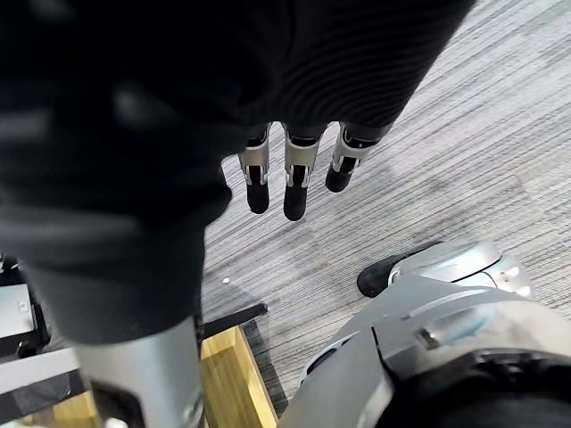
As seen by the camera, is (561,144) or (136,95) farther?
(561,144)

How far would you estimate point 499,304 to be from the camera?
0.12 m

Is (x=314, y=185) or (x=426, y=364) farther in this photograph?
(x=314, y=185)

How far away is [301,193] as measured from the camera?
0.622 ft

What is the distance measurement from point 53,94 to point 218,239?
659 mm

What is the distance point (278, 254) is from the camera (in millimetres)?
614

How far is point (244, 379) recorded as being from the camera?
0.52 metres

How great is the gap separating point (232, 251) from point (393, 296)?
19.75 inches

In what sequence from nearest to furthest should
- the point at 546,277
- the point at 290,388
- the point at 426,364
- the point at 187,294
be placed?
the point at 187,294
the point at 426,364
the point at 546,277
the point at 290,388

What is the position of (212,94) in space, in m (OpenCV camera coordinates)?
(-0.011, -0.022, 0.045)

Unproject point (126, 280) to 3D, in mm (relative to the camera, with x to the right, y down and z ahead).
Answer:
(-28, 10, 50)

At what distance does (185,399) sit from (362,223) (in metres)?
0.52

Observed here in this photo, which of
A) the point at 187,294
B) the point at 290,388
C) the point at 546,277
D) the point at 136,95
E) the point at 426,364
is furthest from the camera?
the point at 290,388

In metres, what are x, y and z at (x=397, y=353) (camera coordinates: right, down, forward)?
(0.047, 0.051, 0.105)

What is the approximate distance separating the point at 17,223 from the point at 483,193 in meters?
0.59

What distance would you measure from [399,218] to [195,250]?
53.0cm

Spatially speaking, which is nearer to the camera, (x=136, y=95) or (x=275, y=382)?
(x=136, y=95)

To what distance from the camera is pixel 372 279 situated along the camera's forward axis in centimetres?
52.0

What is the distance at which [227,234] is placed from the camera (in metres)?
0.67

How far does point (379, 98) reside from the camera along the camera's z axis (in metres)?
0.07

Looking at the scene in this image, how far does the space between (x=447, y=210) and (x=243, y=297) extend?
18.42 inches

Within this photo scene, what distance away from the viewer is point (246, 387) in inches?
20.35

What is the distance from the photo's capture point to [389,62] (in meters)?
0.06
